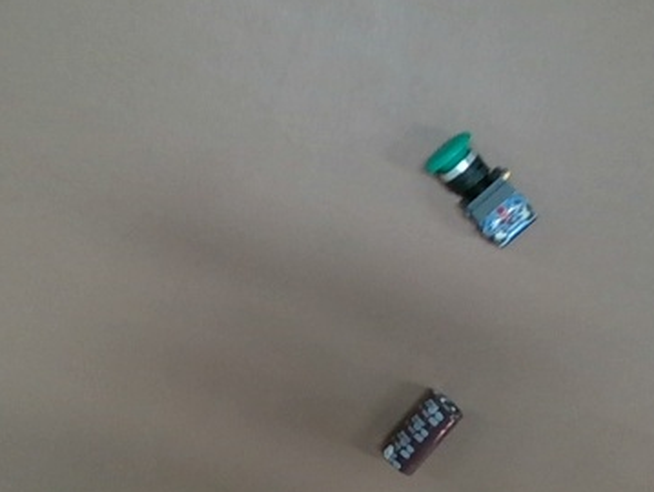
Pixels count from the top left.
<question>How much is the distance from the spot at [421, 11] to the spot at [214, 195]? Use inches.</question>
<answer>7.7</answer>
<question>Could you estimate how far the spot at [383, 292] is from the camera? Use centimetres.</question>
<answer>52.9</answer>
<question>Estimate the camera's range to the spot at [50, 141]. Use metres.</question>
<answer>0.521</answer>
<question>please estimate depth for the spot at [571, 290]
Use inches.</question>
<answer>20.6</answer>
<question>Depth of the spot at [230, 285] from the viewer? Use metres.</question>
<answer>0.532</answer>
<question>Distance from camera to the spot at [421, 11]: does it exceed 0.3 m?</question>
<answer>Yes.</answer>
